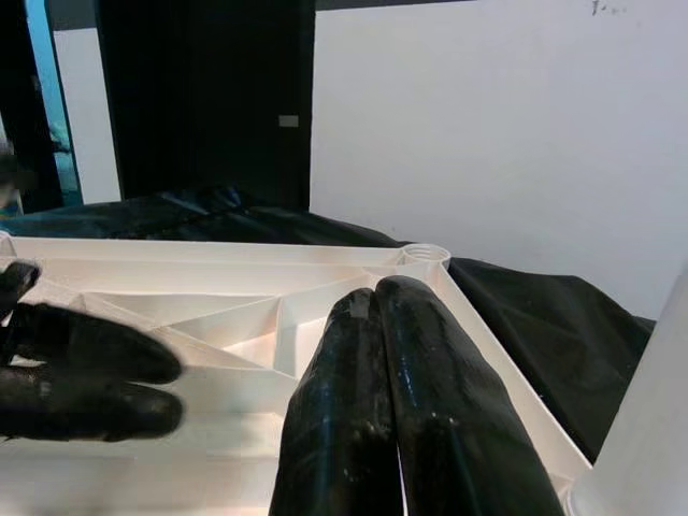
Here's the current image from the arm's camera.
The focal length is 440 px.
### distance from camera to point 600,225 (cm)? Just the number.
55.3

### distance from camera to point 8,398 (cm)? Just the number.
14.0

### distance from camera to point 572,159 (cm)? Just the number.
56.3

